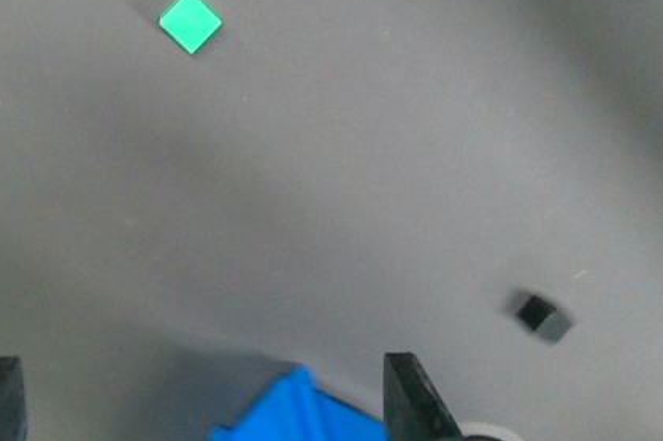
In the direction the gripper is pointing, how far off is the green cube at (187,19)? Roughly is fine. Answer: Still 13 in.
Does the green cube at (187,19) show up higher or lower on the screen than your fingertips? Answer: The green cube at (187,19) is higher in the image.
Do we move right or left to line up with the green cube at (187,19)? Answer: Looks like left.
